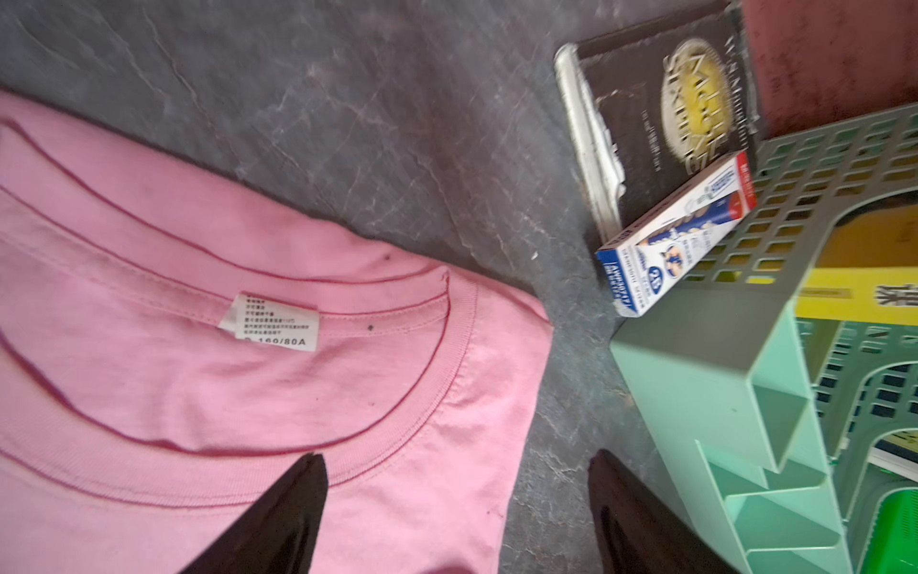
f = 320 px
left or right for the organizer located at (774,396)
Right.

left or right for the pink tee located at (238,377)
Left.

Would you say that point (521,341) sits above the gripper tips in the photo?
Yes.

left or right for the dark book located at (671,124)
Right.

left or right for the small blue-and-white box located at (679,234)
Right.

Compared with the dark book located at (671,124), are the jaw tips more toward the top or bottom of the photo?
Bottom.

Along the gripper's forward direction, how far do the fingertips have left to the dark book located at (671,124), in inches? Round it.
8 inches.

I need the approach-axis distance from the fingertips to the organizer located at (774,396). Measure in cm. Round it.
11 centimetres.

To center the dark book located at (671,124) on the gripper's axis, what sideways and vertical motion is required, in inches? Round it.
7 inches to the right, then 3 inches up.

